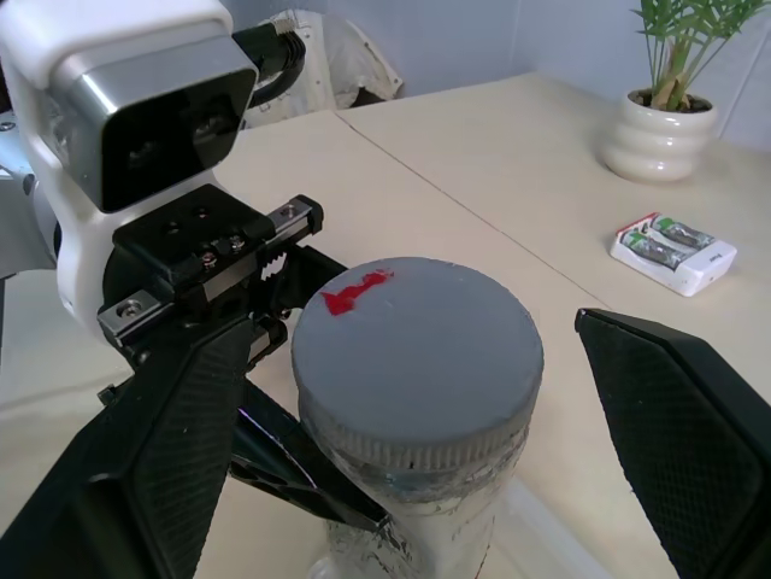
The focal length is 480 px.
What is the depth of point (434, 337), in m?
0.093
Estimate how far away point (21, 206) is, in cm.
15.9
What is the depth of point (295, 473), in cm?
10.8
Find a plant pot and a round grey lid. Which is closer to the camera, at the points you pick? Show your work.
Plant pot: at (652, 145), depth: about 51.7 cm
Round grey lid: at (418, 355), depth: about 9.0 cm
Depths: 9.0 < 51.7
Closer: round grey lid
